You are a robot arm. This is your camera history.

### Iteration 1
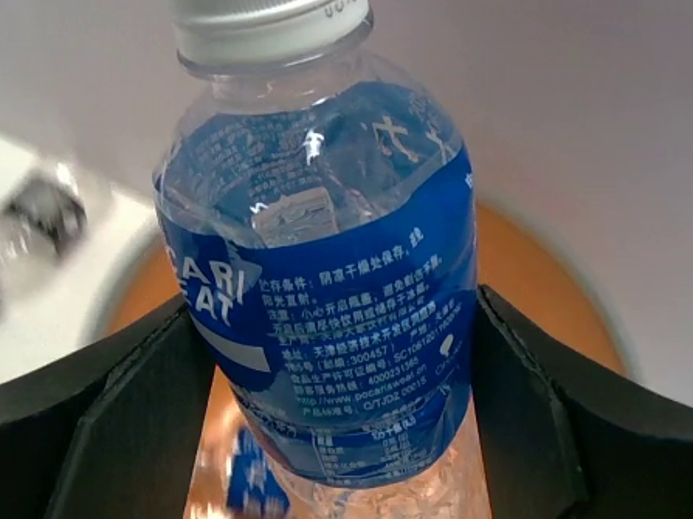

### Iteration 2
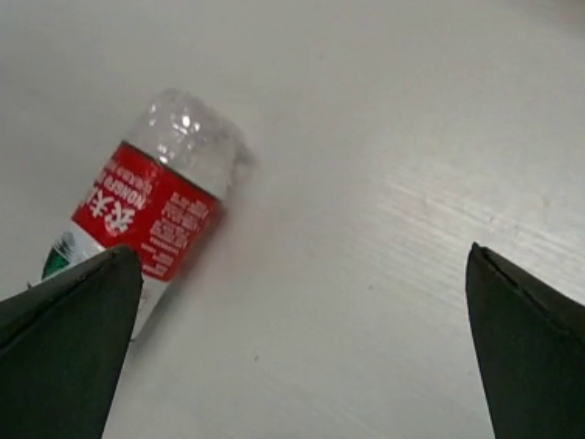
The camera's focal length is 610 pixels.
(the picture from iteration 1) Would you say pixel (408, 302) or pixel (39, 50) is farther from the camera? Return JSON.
{"answer": "pixel (39, 50)"}
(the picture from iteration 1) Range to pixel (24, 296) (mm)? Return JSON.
{"answer_mm": 506}
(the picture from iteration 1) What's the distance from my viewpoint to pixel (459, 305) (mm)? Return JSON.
{"answer_mm": 116}
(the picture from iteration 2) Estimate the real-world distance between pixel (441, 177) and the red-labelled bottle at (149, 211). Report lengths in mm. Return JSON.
{"answer_mm": 151}
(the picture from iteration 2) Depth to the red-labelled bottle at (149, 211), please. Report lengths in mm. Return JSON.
{"answer_mm": 304}
